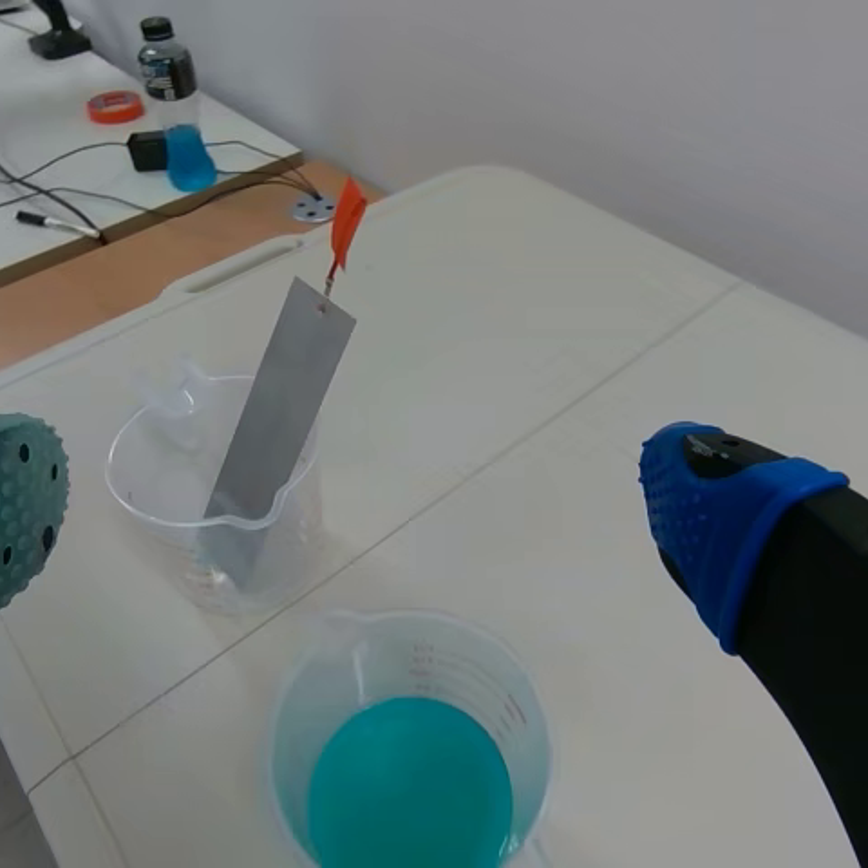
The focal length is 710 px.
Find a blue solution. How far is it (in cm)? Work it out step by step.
Pixel: (188, 161)
Endpoints: (187, 126), (194, 191)
Span in pixels = √((194 - 187)² + (191 - 126)²) = 65 px
Actual span ≈ 8.8 cm
Distance from the camera = focal length × actual span / span in pixels = 710 × 8.8 / 65 = 96.1 cm
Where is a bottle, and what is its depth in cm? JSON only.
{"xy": [165, 62], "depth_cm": 90.2}
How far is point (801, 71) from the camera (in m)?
0.552
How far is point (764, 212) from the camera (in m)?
0.634
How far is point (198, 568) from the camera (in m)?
0.365
